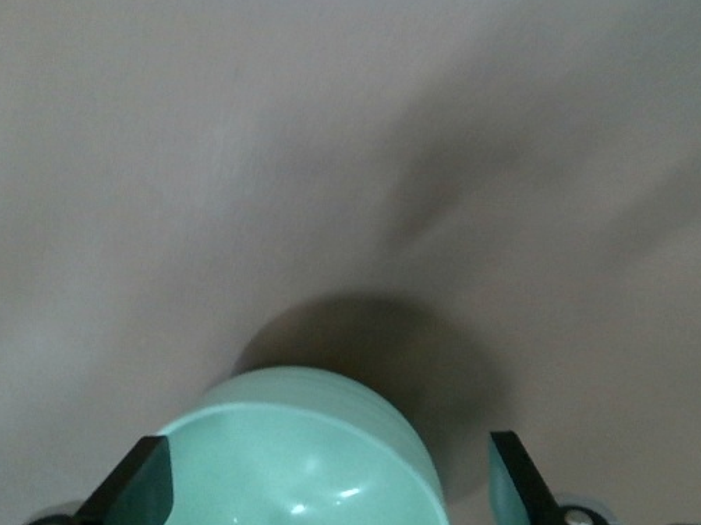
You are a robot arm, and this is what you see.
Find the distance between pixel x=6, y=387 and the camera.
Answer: around 11.7 inches
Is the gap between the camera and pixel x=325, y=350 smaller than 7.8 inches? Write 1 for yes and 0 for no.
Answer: 0
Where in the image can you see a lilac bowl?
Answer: not in the image
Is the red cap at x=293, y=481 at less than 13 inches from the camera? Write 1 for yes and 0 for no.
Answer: no red cap in view
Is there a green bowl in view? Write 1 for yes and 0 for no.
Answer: 1
